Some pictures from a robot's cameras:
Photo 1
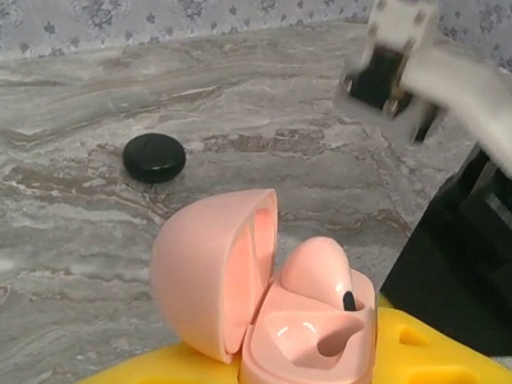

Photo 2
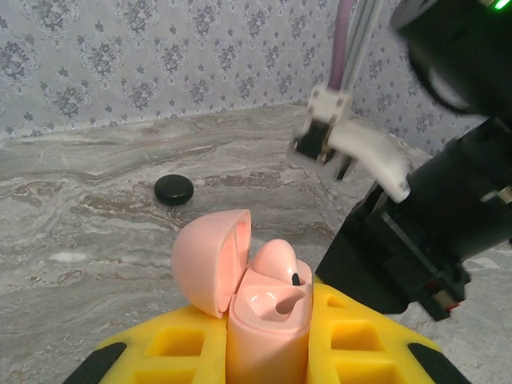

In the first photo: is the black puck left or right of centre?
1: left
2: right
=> 1
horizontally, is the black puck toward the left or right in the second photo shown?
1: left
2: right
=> 1
